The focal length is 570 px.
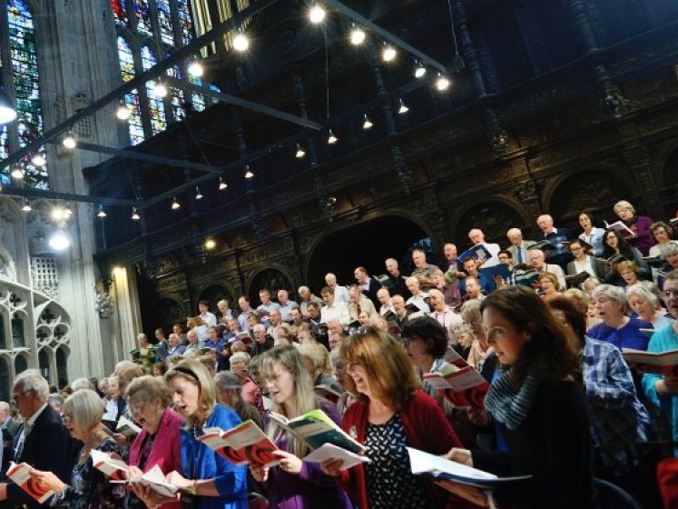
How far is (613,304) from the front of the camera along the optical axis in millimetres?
3264

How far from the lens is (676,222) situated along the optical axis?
6.86 m

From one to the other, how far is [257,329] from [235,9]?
12765mm

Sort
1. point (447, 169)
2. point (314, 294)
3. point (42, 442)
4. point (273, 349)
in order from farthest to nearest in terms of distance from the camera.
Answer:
point (314, 294) → point (447, 169) → point (42, 442) → point (273, 349)

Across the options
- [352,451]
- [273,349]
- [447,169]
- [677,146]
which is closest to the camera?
[352,451]

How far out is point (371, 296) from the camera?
915 cm

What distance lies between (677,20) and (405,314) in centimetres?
511

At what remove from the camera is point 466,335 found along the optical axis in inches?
165

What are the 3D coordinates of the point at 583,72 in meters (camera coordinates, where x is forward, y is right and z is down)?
(8.52, 3.39, -2.56)

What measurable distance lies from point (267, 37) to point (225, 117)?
2274 millimetres

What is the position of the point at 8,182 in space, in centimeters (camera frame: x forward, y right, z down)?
(1352, -824, -180)

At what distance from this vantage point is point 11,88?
14.1m

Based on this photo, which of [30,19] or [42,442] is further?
[30,19]

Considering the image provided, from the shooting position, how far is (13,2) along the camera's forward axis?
1514 cm

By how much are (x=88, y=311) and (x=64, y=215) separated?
13.5 ft

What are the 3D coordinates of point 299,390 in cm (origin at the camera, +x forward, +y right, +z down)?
(267, -19, 63)

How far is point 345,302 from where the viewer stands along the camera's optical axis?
8.85m

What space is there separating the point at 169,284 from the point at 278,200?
150 inches

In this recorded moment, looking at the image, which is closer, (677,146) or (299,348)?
(299,348)

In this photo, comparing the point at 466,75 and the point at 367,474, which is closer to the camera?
the point at 367,474

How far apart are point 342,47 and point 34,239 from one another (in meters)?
8.73

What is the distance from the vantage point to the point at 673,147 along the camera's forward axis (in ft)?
26.6

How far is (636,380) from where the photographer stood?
3194 mm
